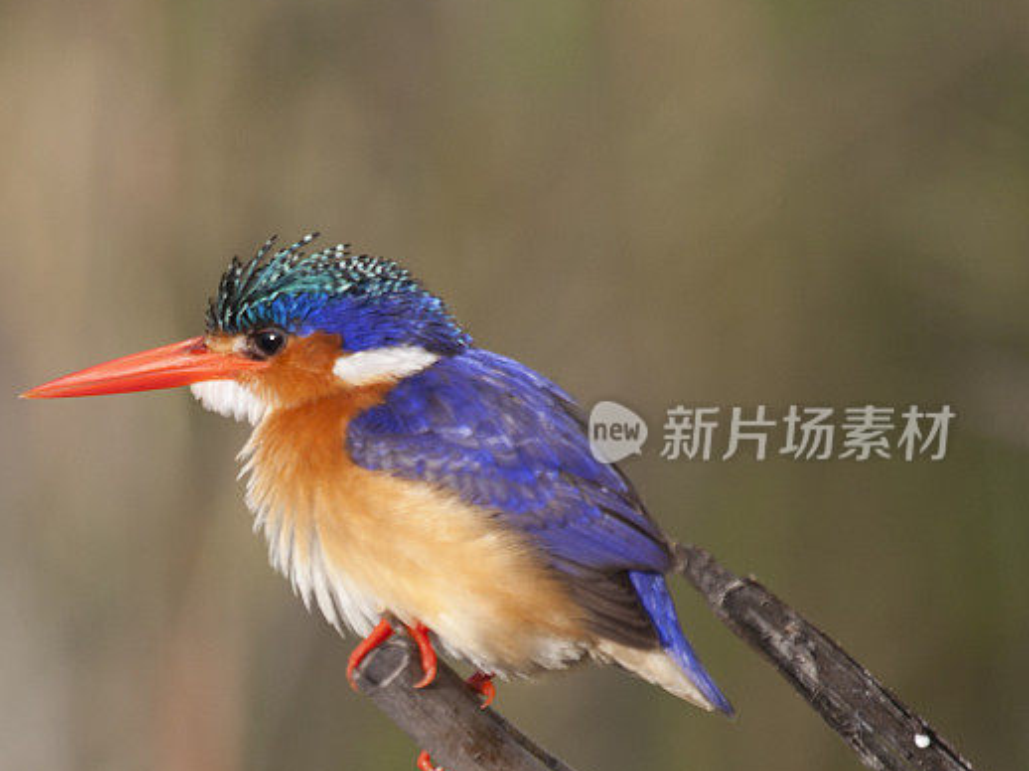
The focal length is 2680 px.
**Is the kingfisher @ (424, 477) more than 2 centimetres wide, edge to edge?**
Yes.

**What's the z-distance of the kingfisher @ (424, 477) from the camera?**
Approx. 39.9 centimetres.

